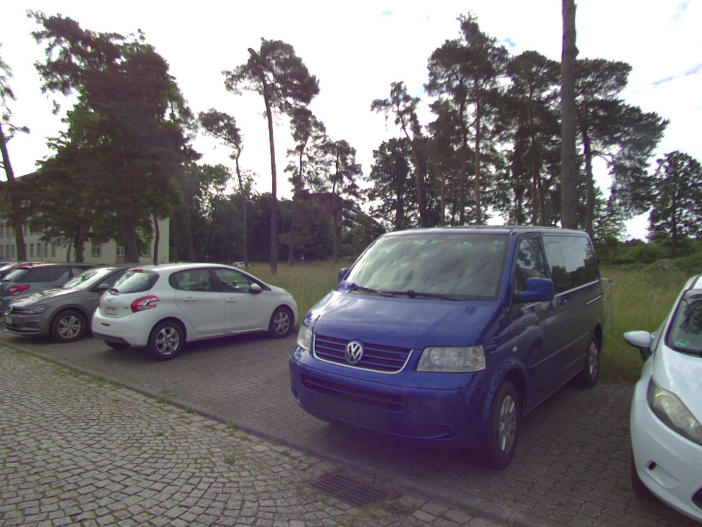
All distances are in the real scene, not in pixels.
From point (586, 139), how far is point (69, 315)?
4511 cm

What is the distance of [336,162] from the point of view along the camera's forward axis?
62195 millimetres

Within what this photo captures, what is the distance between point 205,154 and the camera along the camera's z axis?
28.7 metres

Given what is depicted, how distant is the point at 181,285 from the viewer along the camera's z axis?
7.80 meters

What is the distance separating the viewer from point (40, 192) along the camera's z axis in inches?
877

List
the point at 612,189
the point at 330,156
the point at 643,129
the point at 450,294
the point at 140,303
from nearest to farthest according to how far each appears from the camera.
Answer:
the point at 450,294
the point at 140,303
the point at 643,129
the point at 612,189
the point at 330,156

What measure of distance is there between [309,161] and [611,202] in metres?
36.2

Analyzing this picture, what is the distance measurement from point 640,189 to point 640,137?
4.27 metres

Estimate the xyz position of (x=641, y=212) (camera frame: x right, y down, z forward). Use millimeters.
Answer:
(24518, -4268, 44092)

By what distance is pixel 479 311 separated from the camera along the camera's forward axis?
3.78 meters

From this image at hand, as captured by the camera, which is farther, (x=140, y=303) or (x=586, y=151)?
(x=586, y=151)

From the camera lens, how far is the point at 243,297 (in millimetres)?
8685

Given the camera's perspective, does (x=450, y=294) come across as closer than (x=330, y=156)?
Yes

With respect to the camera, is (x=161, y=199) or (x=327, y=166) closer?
(x=161, y=199)

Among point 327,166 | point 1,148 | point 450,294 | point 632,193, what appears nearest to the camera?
point 450,294

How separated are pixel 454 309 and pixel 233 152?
188 feet

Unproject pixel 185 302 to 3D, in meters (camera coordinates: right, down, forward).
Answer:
(-2.68, 0.61, 7.72)

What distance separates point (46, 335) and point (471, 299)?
8.69 m

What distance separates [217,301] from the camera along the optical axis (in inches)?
323

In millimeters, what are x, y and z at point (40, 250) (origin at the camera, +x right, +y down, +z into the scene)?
(-49409, -1996, 73771)

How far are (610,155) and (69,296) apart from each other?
4480 cm

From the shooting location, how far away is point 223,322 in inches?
327

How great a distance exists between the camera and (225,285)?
8589 mm
